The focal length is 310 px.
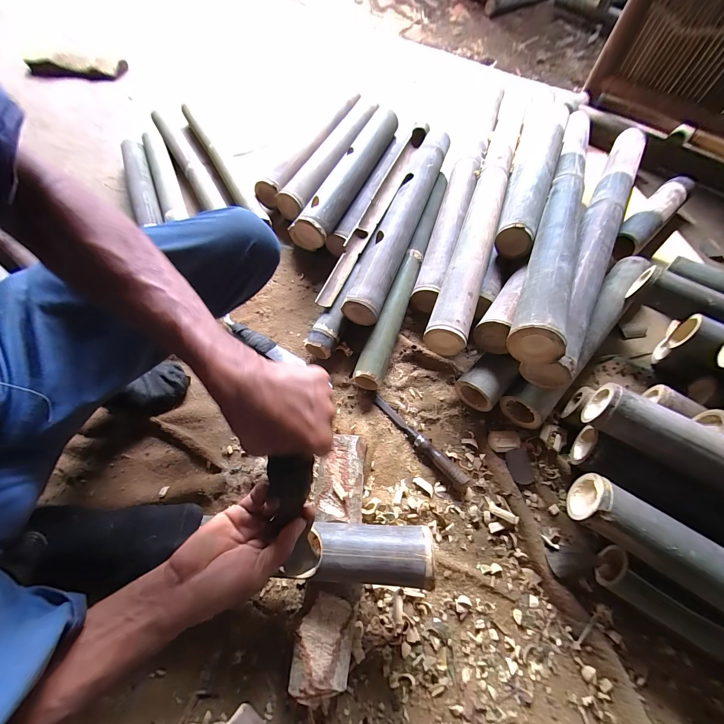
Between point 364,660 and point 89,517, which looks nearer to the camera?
point 89,517

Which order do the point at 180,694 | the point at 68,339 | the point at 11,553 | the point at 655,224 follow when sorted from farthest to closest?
the point at 655,224
the point at 180,694
the point at 68,339
the point at 11,553

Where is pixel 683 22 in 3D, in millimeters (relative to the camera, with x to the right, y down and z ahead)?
(850, -898, 818)

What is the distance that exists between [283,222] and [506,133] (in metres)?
0.703

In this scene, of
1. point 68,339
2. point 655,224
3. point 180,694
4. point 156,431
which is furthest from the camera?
point 655,224

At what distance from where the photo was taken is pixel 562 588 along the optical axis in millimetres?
455

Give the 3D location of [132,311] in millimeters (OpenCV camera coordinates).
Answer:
(-196, -43, 264)

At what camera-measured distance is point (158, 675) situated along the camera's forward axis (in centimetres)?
42.7

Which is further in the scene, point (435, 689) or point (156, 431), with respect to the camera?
point (156, 431)

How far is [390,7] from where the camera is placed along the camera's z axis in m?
1.771

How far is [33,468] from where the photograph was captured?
0.345 metres

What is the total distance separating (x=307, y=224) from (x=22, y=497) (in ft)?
1.917

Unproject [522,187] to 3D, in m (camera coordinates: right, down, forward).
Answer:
(0.361, -0.391, 0.694)

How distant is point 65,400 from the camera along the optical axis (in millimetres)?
351

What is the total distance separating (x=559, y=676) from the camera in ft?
1.403

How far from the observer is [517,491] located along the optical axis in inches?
20.59

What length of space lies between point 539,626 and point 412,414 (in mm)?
357

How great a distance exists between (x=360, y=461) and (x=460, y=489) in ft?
0.604

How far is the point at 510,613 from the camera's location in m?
0.460

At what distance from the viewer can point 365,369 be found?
0.576m

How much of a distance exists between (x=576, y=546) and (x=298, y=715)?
0.465m

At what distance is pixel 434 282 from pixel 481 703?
0.661m

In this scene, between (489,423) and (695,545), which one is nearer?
(695,545)
